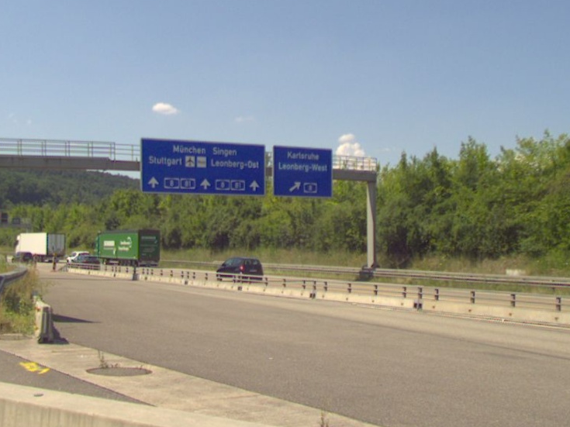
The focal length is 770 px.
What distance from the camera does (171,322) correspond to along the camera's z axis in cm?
1671

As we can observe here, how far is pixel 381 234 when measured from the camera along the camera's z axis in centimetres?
6052

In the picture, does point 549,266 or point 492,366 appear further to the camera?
point 549,266

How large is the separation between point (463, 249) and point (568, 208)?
720cm

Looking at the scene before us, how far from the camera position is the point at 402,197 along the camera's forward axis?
204ft

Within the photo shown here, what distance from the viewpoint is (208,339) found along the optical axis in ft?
43.5

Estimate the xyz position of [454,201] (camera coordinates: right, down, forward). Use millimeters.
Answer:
(12169, -859, 58506)

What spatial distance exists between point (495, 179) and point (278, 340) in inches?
1722

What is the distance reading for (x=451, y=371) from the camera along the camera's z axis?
10238mm

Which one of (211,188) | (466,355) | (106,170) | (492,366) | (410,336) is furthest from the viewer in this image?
(211,188)

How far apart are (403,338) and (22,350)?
7620mm

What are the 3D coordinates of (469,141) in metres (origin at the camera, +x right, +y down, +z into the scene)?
(13.65, -5.21, 60.47)

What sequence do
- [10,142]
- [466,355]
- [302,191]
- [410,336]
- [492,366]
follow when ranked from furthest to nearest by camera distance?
[302,191]
[10,142]
[410,336]
[466,355]
[492,366]

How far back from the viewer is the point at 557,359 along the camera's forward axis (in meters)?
12.5

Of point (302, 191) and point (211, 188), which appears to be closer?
point (211, 188)

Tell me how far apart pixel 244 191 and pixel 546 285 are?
2016 centimetres

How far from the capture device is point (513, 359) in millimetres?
12087

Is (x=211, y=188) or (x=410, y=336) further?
(x=211, y=188)

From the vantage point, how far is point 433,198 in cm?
6033

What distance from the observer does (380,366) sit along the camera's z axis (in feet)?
33.8

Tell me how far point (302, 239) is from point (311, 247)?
6.24ft

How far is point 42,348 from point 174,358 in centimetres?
217

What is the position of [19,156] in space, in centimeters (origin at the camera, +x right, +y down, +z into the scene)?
(-1615, -336, 4558)
